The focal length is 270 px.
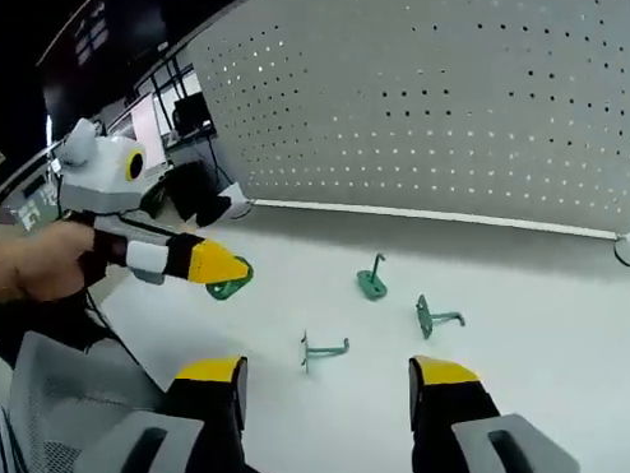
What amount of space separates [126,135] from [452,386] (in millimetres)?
976

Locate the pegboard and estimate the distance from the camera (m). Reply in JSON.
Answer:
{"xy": [448, 86], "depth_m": 0.242}

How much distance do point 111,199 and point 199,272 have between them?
9.3 cm

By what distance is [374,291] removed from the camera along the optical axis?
28.3 cm

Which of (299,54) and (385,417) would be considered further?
(299,54)

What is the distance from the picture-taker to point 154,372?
267 millimetres

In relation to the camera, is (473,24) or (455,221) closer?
(473,24)

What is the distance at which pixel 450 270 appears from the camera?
278 millimetres

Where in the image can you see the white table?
(565, 355)

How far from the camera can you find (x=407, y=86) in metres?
0.27

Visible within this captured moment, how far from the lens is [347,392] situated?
0.20m

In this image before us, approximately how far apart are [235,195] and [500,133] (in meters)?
0.58

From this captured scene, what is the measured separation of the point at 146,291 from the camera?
0.42 m

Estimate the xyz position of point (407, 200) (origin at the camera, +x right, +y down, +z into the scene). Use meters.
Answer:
(0.133, -0.051, 0.371)

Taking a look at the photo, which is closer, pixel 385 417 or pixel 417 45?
pixel 385 417

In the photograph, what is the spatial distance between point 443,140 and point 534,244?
0.18 m

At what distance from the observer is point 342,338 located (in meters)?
0.25

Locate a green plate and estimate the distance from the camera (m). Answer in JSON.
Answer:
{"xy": [230, 287], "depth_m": 0.205}

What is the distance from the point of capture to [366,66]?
10.91 inches

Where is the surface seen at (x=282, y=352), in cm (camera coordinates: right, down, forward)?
(-3.4, 11.9, 25.8)
